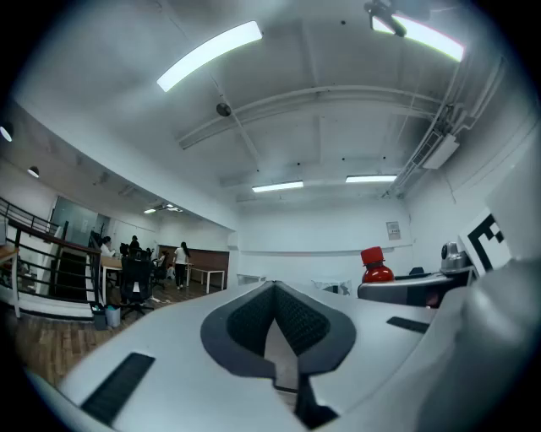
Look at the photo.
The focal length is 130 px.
Prompt: Depth reading at the spot at (x=226, y=232)? Report lengths in meters. Tell me briefly.
Response: Somewhere near 5.00 m.

Prompt: How far does the spot at (x=240, y=136) lie from the point of view of this shot? Report lengths in meters. Tell me briefly.
Response: 2.49 m or so.

Prompt: Camera distance of the spot at (x=249, y=137)? Report lengths in meters. Answer in a sentence.
Response: It's 2.51 m away.

Prompt: Check whether the spot at (x=215, y=112) lies at a greater depth than the spot at (x=259, y=213).
Response: no

